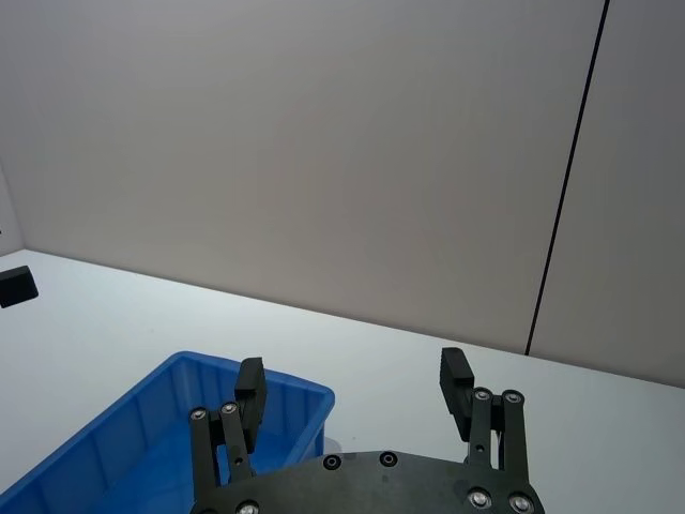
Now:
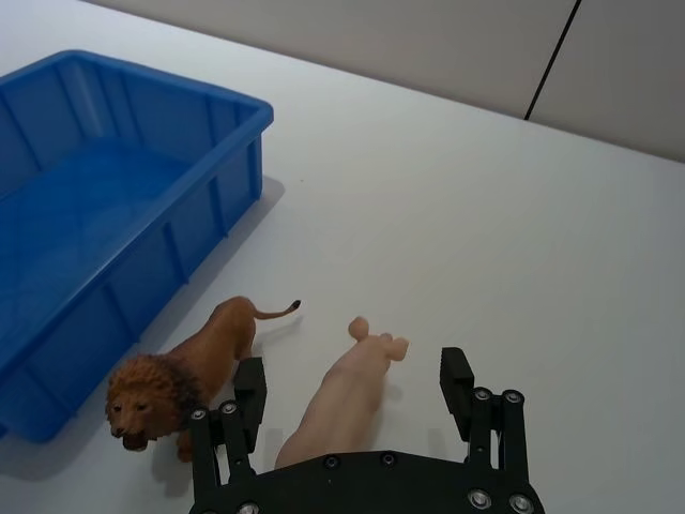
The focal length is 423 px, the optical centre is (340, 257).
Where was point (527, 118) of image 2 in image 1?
[527, 353]
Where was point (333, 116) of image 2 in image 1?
[370, 369]
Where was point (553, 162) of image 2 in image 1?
[559, 398]
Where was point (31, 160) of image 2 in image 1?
[144, 444]
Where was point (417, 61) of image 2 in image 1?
[430, 314]
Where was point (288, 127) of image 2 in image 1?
[335, 385]
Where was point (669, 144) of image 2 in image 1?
[652, 370]
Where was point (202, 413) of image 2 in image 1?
on the gripper
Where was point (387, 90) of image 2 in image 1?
[409, 339]
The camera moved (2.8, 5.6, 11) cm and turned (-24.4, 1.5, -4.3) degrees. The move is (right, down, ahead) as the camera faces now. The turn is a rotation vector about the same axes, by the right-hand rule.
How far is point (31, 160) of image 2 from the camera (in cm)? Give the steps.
Same point in image 1: (144, 444)
Lens distortion: small
With the camera's turn undone = (144, 444) rotated by (24.4, -1.5, 4.3) degrees = (141, 240)
Shift in x = 141 - 31 = 110 px
Pixels from centre = 141 - 340 = -199 px
Depth = (focal length · move right - pixels from centre · move ahead) / shift = (423 · 2.8 - (-199) · 11) / 110 = (1184.4 - (-2189)) / 110 = 3373.4 / 110 = 30.7 cm
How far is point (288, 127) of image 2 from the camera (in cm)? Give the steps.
Same point in image 1: (335, 385)
Lens distortion: small
With the camera's turn undone = (335, 385) rotated by (24.4, -1.5, 4.3) degrees = (322, 200)
Shift in y = 200 - 127 = 73 px
Pixels from centre = 200 - 257 = -57 px
Depth = (focal length · move down - pixels from centre · move ahead) / shift = (423 · 5.6 - (-57) · 11) / 73 = (2368.8 - (-627)) / 73 = 2995.8 / 73 = 41.0 cm
